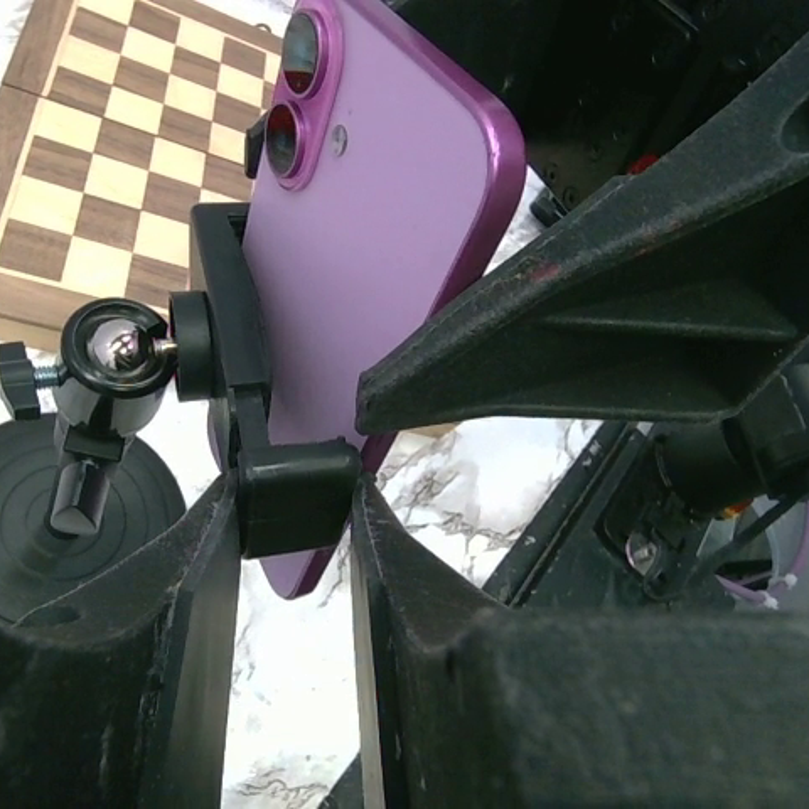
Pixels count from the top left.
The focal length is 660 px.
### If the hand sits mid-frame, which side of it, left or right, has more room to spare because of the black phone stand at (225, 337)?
Right

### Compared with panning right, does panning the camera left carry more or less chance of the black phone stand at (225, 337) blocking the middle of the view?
More

